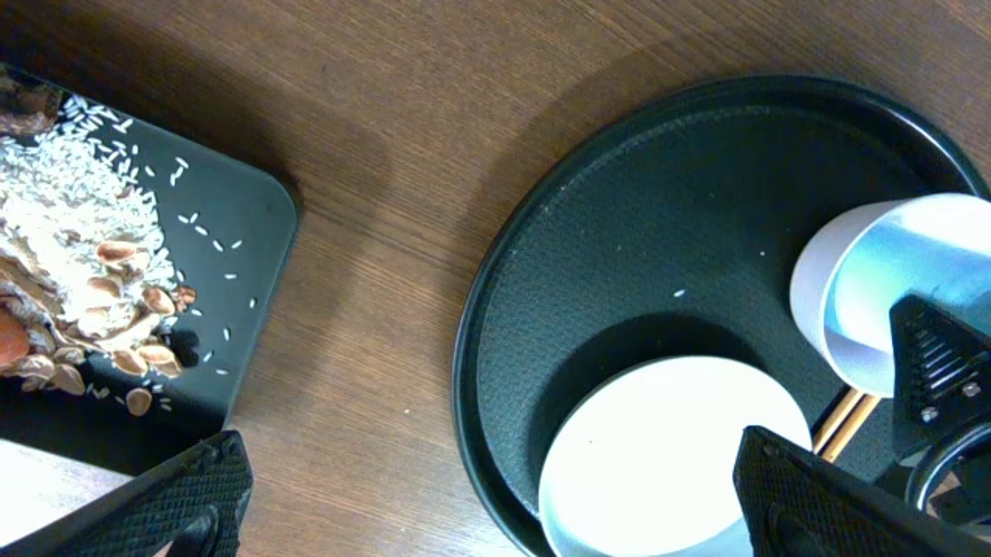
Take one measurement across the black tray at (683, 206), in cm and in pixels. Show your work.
Physical size ≈ 33.9 cm
Edge pixels: (454, 399), (960, 152)
Apparent size = √((960 - 454)² + (399 - 152)²) = 563 px
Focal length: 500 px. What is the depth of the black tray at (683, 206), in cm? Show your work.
Distance = focal length × physical size / apparent size = 500 × 33.9 / 563 = 30.1 cm
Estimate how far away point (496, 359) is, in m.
0.320
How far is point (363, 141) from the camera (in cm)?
28.1
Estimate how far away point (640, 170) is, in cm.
29.7
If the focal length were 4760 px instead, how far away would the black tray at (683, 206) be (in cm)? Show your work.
Distance = focal length × physical size / apparent size = 4760 × 33.9 / 563 = 286.6 cm
